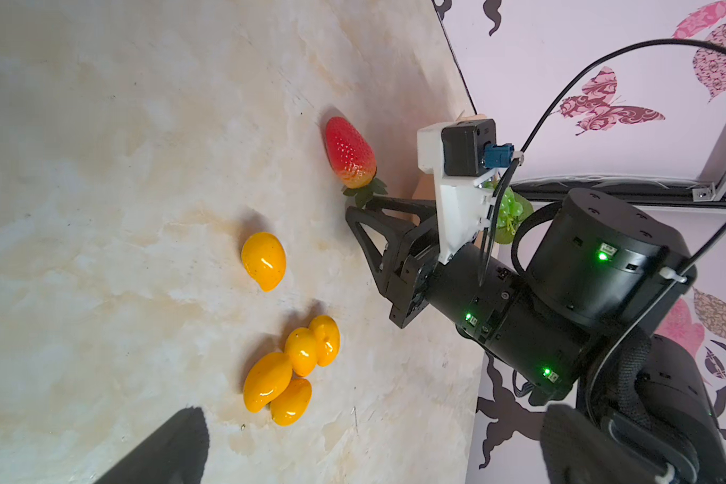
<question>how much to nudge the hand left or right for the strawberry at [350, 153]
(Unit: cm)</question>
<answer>1.5 to the left</answer>
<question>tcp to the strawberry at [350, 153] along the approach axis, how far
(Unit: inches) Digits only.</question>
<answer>9.0</answer>
